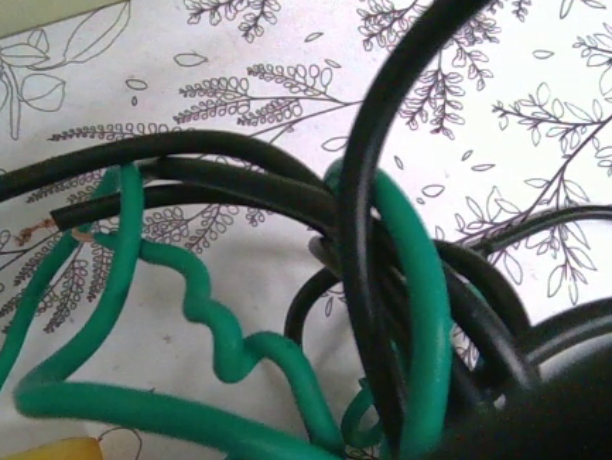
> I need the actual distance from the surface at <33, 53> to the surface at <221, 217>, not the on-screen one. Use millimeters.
Straight line: 53 millimeters.
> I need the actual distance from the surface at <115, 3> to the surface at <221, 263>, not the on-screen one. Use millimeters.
Straight line: 64 millimeters.
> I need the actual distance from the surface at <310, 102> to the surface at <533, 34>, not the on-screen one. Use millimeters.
Straight line: 63 millimeters.
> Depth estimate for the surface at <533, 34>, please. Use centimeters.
Close to 14 centimeters.
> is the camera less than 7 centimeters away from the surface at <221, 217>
No.
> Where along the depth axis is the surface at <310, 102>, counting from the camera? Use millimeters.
The camera is 124 millimeters from the surface at <310, 102>.
